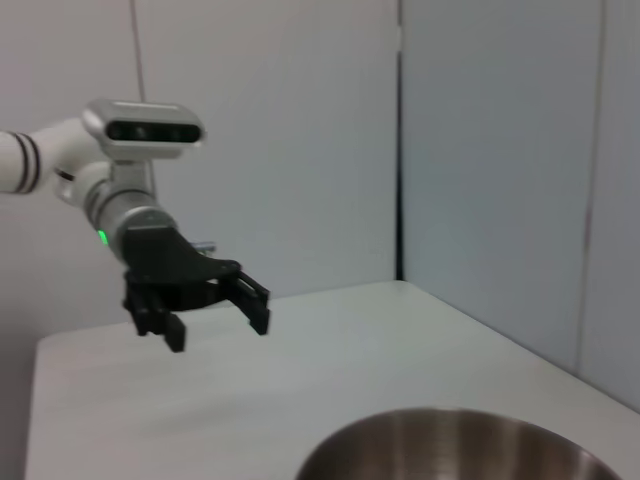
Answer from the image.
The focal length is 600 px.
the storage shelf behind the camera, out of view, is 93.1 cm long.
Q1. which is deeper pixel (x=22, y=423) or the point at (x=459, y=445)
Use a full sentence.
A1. Of pixel (x=22, y=423) and the point at (x=459, y=445), the more distant from the viewpoint is pixel (x=22, y=423).

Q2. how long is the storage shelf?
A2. the storage shelf is 93.1 cm long.

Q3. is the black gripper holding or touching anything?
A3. no, its fingers are open and empty.

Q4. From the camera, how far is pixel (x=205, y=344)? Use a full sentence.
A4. Seen from the camera, pixel (x=205, y=344) lies at a depth of 83.1 centimetres.

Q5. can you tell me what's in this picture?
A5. a robot arm reaches in over a white tabletop with pale panels behind it, and a shiny curved metallic thing pokes up at the bottom edge.

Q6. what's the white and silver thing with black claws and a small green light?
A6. a robot arm with a gripper

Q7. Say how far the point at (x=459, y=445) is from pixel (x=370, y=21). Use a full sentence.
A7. As the crow flies, the point at (x=459, y=445) to pixel (x=370, y=21) is 69.0 centimetres.

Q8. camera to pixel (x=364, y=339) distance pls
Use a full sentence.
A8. The range from the camera to pixel (x=364, y=339) is 84.0 centimetres.

